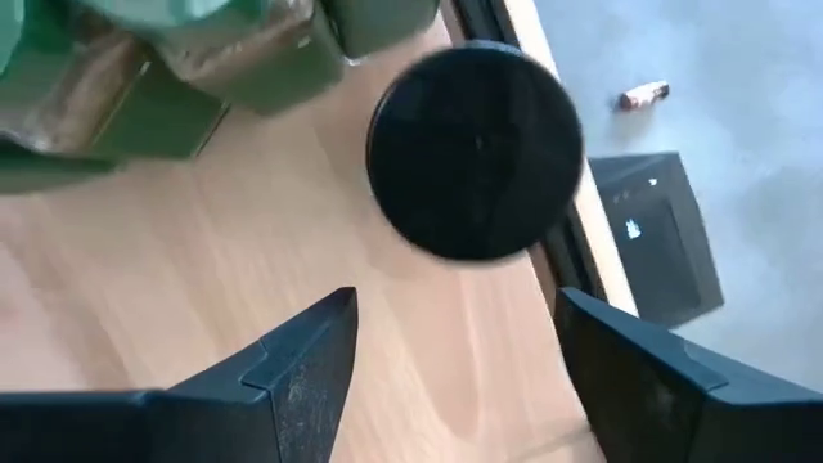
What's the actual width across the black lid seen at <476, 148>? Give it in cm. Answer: Maybe 4.7 centimeters.
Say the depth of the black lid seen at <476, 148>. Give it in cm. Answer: Depth: 9.1 centimeters.
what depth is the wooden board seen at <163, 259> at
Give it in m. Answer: It's roughly 0.187 meters from the lens.
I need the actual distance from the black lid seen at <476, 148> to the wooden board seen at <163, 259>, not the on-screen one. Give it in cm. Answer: Roughly 16.3 centimeters.
